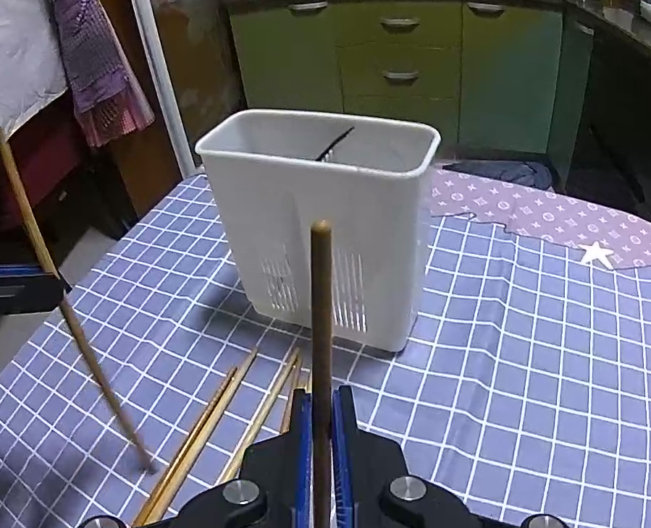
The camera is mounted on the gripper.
**Question:** For the log: distance between the spot at [222, 163] and the spot at [339, 100]? Give it in centimeters.
**Answer:** 162.1

**Question:** If I'm looking through this camera, how far away is the spot at [603, 504]? Give it in centimeters.
**Answer:** 21.9

**Question:** Check whether the spot at [110, 148] lies at a greater depth than the spot at [339, 100].
**Answer:** No.

**Question:** Calculate the distance from the spot at [371, 290] to the spot at [585, 217]. Give it in centimeters.
**Answer:** 30.4

